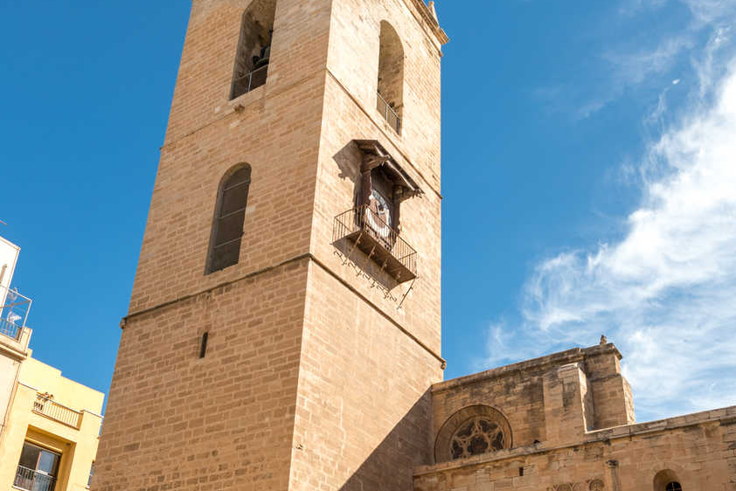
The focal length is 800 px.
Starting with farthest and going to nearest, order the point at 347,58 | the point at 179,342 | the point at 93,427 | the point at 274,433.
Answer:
1. the point at 93,427
2. the point at 347,58
3. the point at 179,342
4. the point at 274,433

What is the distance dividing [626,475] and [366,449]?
4.26 meters

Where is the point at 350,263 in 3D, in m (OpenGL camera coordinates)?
(-0.29, -0.38, -14.47)

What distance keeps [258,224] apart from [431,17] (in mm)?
9450

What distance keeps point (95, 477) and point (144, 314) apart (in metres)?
3.16

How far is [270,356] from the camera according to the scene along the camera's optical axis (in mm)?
12705

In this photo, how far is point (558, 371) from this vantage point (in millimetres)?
14729

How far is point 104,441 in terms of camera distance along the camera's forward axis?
544 inches

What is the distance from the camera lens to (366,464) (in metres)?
13.0

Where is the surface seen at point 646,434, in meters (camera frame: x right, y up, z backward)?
(4.41, -3.00, -12.04)

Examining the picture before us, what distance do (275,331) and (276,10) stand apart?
834 centimetres

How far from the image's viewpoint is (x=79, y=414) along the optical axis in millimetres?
22657

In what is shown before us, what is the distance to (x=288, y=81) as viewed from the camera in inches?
646

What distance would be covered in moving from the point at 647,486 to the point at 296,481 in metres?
5.35

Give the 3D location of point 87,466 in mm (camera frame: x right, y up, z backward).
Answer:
(-7902, -6324, -22479)

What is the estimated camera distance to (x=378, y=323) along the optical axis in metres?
14.7

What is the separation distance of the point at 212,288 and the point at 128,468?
3.41m

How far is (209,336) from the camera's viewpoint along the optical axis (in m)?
13.9

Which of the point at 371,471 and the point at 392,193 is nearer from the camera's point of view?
the point at 371,471

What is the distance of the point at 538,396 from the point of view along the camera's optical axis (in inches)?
579

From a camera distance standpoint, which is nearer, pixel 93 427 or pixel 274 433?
pixel 274 433

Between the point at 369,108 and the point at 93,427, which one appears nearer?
the point at 369,108

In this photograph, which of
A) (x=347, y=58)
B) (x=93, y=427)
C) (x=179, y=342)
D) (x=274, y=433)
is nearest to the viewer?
(x=274, y=433)
